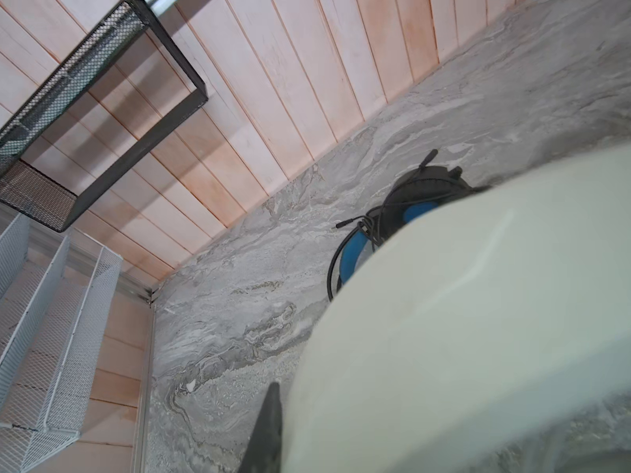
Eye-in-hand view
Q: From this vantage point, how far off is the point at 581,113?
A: Approximately 40.3cm
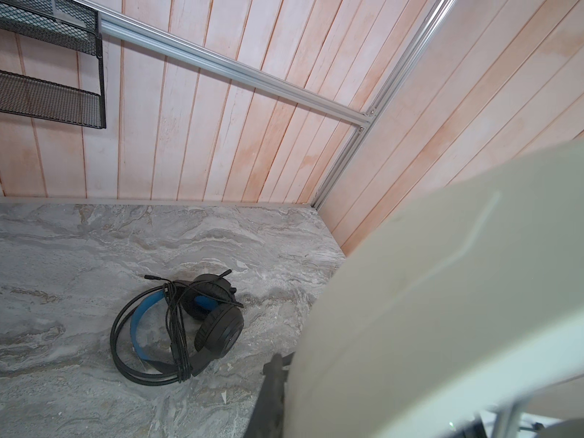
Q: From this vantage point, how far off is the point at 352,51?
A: Approximately 68.9cm
